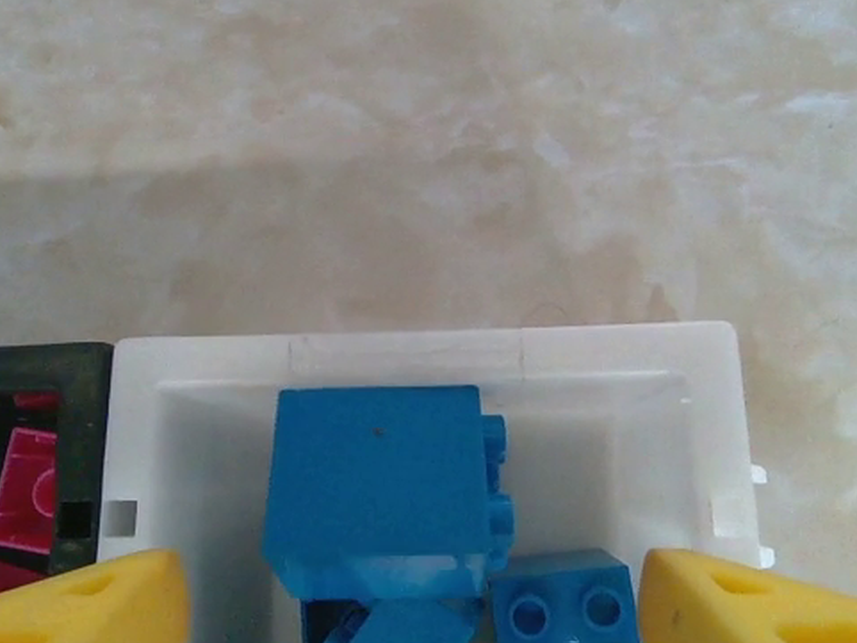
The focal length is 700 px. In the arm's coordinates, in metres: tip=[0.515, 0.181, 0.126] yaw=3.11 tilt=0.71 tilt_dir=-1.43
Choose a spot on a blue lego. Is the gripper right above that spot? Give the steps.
Blue lego: pixel (385, 508)
Going straight down, the gripper lands at: (436, 564)
Gap right in the picture ~ -0.009 m
Gap up in the picture ~ 0.010 m
Picture right, in the arm's axes = (cos(yaw), sin(yaw)) = (cos(3.11), sin(3.11)) = (-1.000, 0.032)
Picture up, in the arm's axes = (-sin(yaw), cos(yaw)) = (-0.032, -1.000)
Move = gap right * picture right + gap up * picture up = -0.009 * (-1.000, 0.032) + 0.010 * (-0.032, -1.000) = (0.009, -0.010) m
New position = tip + move = (0.515, 0.181) + (0.009, -0.010) = (0.524, 0.171) m
Length of the move = sqrt(0.009**2 + (-0.010)**2) = 0.013 m
Lined up (within 0.02 m)? 0.013 < 0.02, so yes
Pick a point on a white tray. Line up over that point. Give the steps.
White tray: pixel (583, 430)
Going straight down, the gripper lands at: (436, 564)
Gap right in the picture ~ 0.035 m
Gap up in the picture ~ 0.030 m
Picture right, in the arm's axes = (cos(yaw), sin(yaw)) = (cos(3.11), sin(3.11)) = (-1.000, 0.032)
Picture up, in the arm's axes = (-sin(yaw), cos(yaw)) = (-0.032, -1.000)
Move = gap right * picture right + gap up * picture up = 0.035 * (-1.000, 0.032) + 0.030 * (-0.032, -1.000) = (-0.036, -0.029) m
New position = tip + move = (0.515, 0.181) + (-0.036, -0.029) = (0.479, 0.152) m
Length of the move = sqrt((-0.036)**2 + (-0.029)**2) = 0.046 m
Lined up to begin with (within 0.02 m)? 0.046 >= 0.02, so no
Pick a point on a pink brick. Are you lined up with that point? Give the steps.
Pink brick: pixel (22, 517)
Going straight down, the gripper lands at: (436, 564)
Gap right in the picture ~ -0.119 m
Gap up in the picture ~ 0.006 m
Picture right, in the arm's axes = (cos(yaw), sin(yaw)) = (cos(3.11), sin(3.11)) = (-1.000, 0.032)
Picture up, in the arm's axes = (-sin(yaw), cos(yaw)) = (-0.032, -1.000)
Move = gap right * picture right + gap up * picture up = -0.119 * (-1.000, 0.032) + 0.006 * (-0.032, -1.000) = (0.119, -0.010) m
New position = tip + move = (0.515, 0.181) + (0.119, -0.010) = (0.634, 0.171) m
Length of the move = sqrt(0.119**2 + (-0.010)**2) = 0.119 m
Lined up (within 0.02 m)? 0.119 >= 0.02, so no
